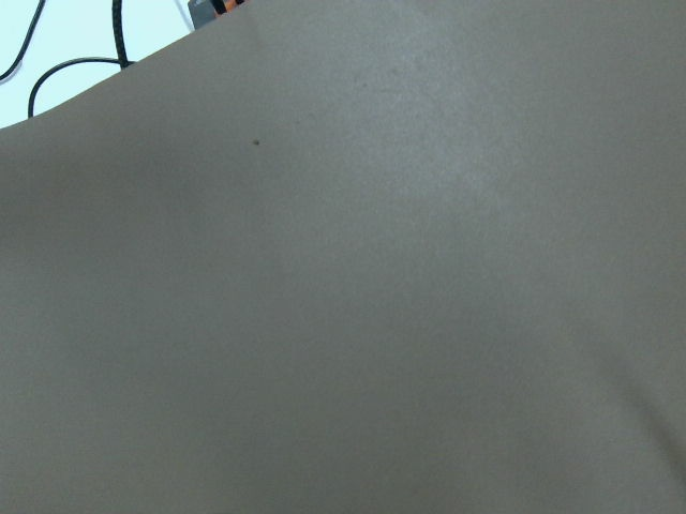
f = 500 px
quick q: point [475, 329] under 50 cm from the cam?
yes
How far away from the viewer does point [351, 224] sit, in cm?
I'd estimate 23.2 cm.
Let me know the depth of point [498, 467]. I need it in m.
Looks like 0.198 m.
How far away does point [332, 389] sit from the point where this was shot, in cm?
21.5 cm or so.
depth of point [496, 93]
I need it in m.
Approximately 0.235 m.
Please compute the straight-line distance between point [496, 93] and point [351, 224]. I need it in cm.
~9.3 cm
